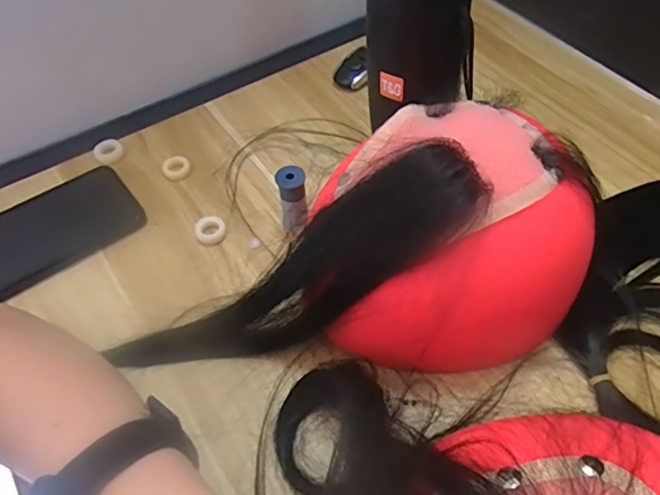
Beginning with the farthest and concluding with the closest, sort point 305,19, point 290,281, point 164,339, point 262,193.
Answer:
1. point 305,19
2. point 262,193
3. point 164,339
4. point 290,281

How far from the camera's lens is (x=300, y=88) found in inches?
20.06

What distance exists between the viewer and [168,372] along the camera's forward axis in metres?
0.342

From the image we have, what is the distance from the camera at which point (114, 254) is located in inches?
15.87

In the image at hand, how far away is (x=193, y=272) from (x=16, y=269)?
0.187 meters

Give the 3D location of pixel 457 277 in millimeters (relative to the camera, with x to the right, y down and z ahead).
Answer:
(67, 16, 264)

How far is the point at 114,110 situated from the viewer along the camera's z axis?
1.594 ft

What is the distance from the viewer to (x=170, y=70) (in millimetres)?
478

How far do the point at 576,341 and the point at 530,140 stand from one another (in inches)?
5.68

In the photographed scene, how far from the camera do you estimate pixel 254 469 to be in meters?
0.302

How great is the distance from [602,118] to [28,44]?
47.3 cm

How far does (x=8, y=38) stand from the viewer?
1.095 feet

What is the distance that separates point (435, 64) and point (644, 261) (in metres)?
0.218

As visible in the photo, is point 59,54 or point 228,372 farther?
point 59,54

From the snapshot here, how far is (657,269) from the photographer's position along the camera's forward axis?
373 millimetres

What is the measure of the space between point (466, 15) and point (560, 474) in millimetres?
272

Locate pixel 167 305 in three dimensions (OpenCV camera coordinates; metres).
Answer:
(-0.115, 0.041, 0.372)

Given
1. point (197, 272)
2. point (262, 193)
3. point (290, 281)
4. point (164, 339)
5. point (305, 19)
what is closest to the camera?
point (290, 281)

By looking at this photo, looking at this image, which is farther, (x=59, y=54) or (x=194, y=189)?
(x=194, y=189)

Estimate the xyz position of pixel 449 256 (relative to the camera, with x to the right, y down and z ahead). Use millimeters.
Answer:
(62, 5, 263)

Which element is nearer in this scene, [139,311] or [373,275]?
[373,275]

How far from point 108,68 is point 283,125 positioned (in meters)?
0.150

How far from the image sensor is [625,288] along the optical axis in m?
0.362
